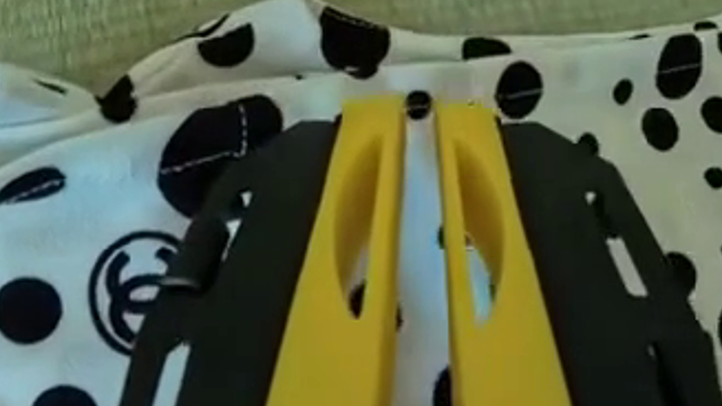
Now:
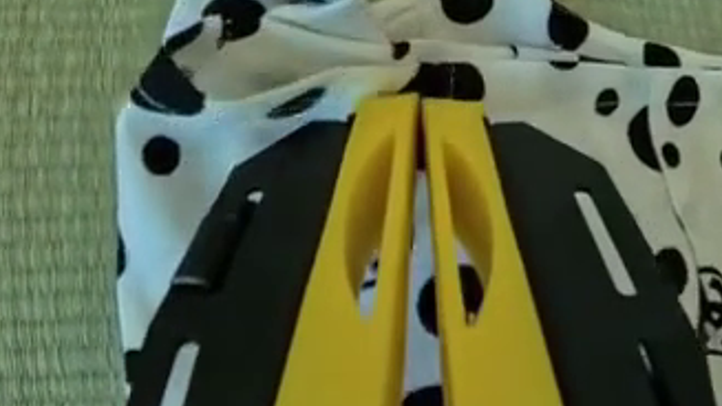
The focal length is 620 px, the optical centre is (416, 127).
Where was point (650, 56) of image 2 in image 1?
[470, 49]
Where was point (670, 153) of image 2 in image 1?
hidden
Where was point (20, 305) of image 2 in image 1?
out of view
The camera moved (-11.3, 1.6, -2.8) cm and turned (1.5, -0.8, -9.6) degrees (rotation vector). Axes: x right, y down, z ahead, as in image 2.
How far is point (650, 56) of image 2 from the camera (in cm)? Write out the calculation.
In image 1: (470, 49)
Lens distortion: too large to triangulate
Depth ≈ 38.2 cm
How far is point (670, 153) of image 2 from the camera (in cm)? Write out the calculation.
In image 1: hidden, so can't triangulate
Depth ≈ 37.1 cm
